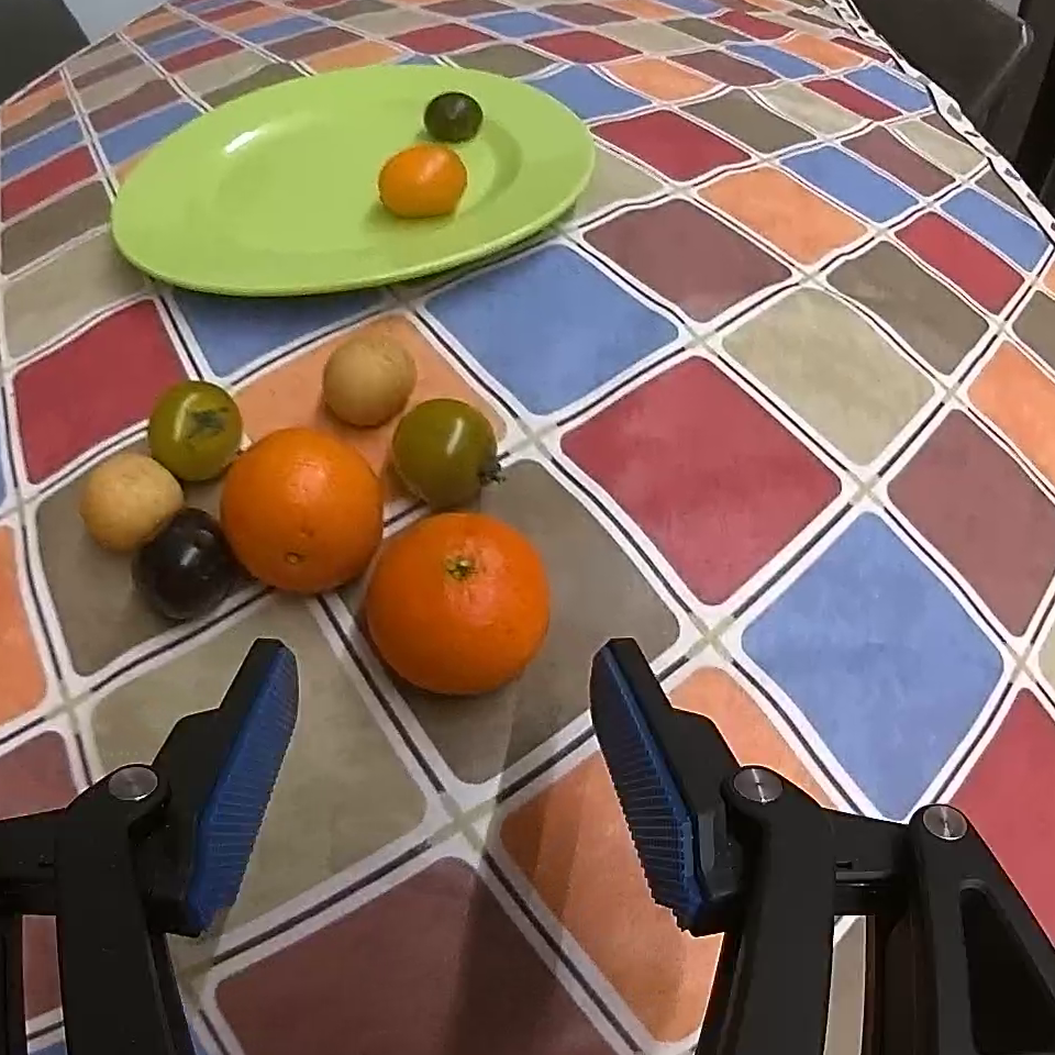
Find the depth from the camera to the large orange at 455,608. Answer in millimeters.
It's roughly 135 mm from the lens.
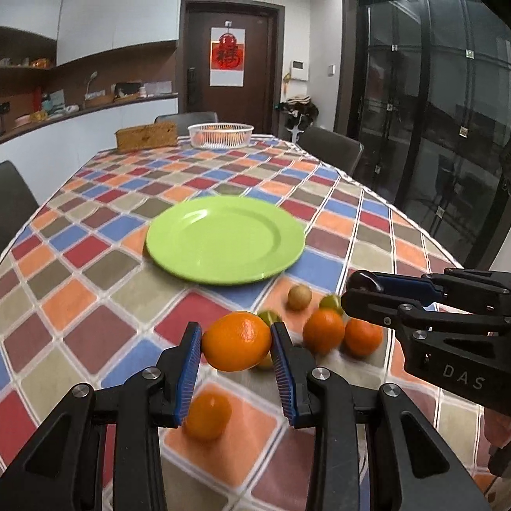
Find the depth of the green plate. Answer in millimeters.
It's roughly 337 mm from the lens.
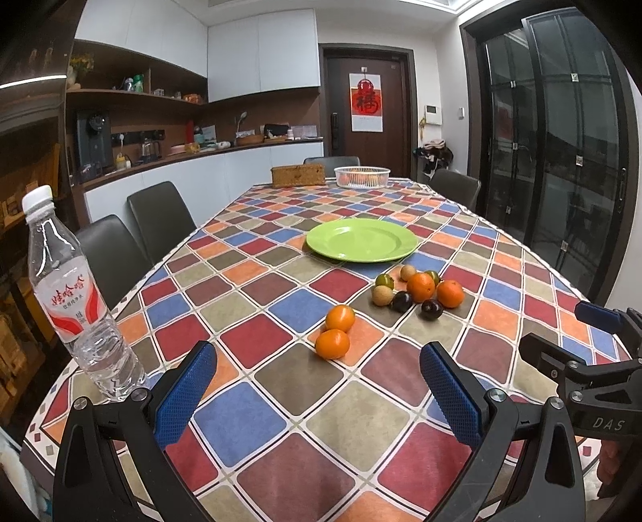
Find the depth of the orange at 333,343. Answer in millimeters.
It's roughly 237 mm from the lens.
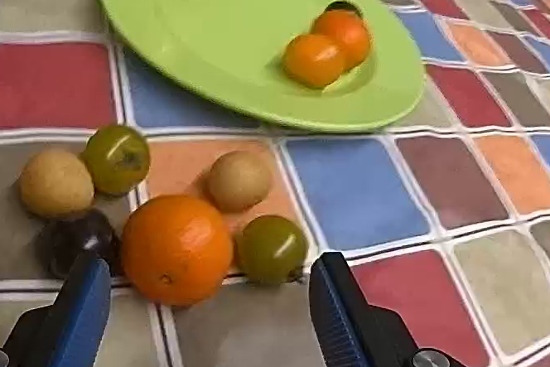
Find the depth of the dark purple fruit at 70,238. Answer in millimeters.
It's roughly 171 mm from the lens.
